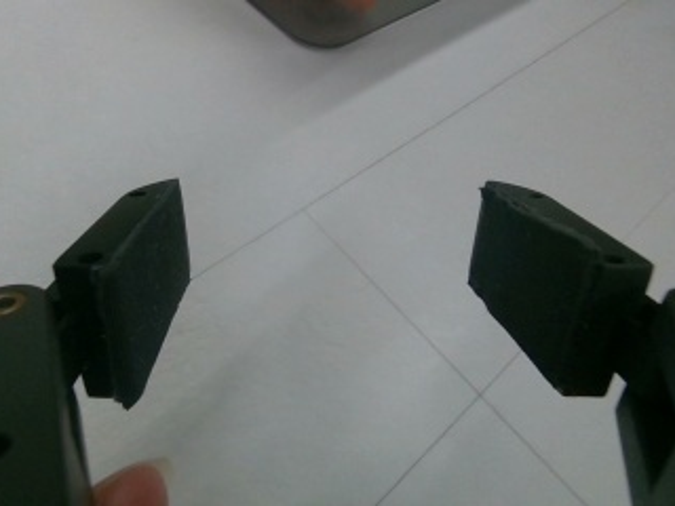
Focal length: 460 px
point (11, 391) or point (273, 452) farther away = point (273, 452)
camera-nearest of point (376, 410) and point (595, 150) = point (376, 410)
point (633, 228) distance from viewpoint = 20.6cm
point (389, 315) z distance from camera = 16.2cm
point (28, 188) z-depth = 15.9cm
